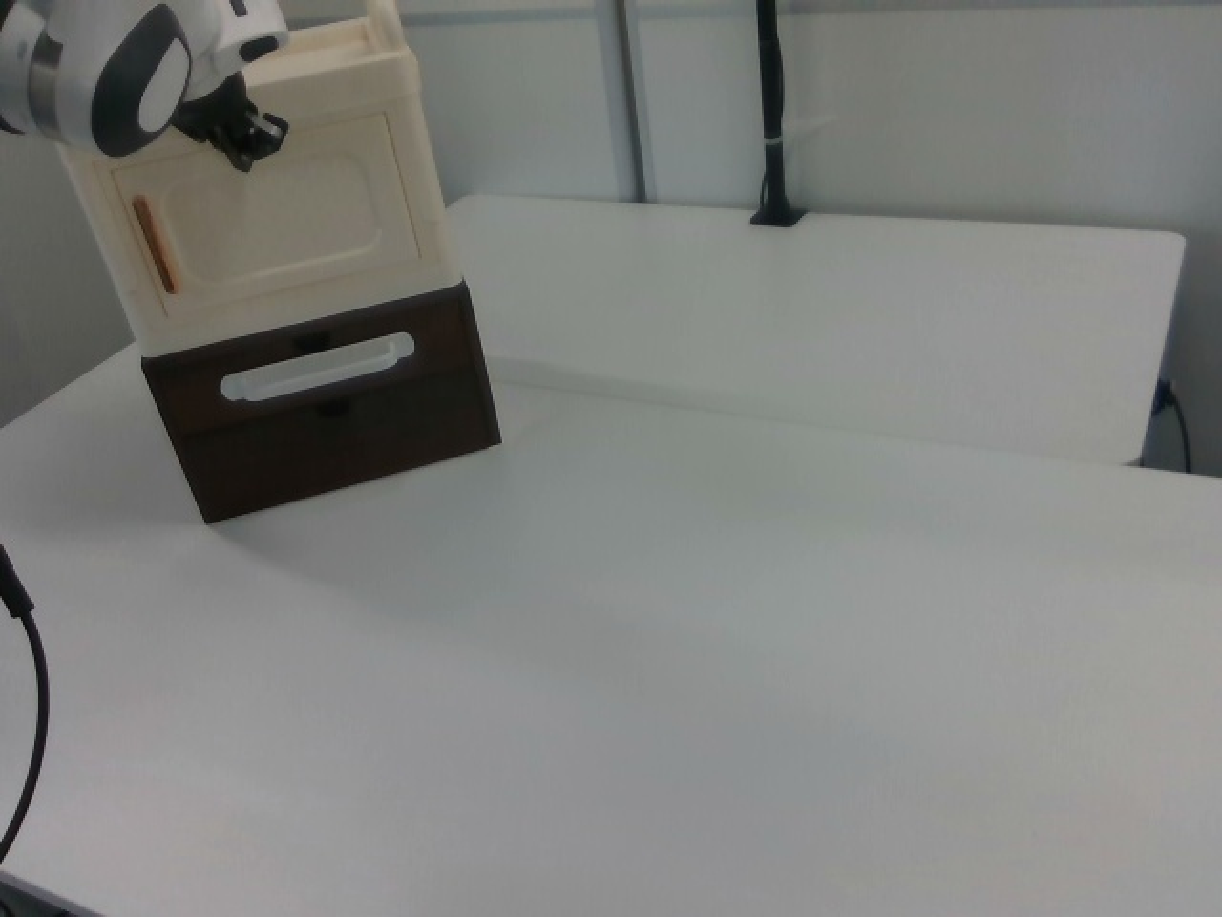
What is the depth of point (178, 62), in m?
0.842
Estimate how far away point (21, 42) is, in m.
0.794
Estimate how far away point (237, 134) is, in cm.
104.8
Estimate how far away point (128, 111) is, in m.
0.813
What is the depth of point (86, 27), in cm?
79.0
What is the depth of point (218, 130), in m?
1.031
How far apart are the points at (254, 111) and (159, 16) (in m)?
0.207
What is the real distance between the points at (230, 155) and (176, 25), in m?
0.268
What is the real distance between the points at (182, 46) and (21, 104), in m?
0.117
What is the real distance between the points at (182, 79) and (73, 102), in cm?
8.5
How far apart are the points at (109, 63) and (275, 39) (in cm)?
17.9
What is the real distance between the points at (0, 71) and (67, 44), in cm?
5.2
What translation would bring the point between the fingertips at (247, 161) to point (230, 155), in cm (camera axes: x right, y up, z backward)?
-0.6, -0.3, 3.3
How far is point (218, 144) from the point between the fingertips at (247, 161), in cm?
5.6
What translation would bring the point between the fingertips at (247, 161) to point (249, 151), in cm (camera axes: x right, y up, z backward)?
2.0, -0.6, 5.8
